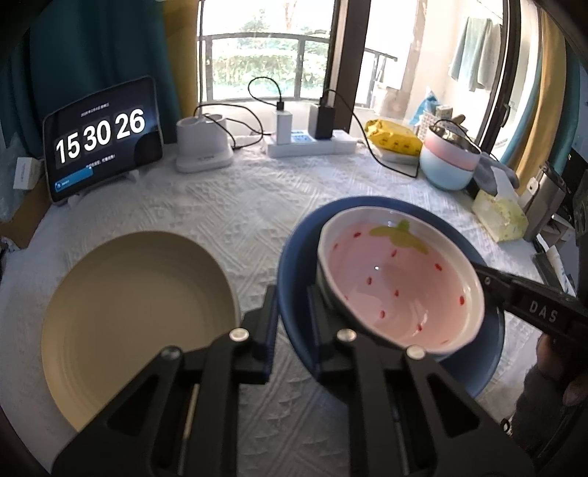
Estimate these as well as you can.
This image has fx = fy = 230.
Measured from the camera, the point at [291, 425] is 0.120 m away.
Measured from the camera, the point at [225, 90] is 1.536 m away.
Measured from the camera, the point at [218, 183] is 0.317 m away.
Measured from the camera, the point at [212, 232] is 0.247 m away.
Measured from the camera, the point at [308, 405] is 0.132 m away.
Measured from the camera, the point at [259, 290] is 0.201 m away.
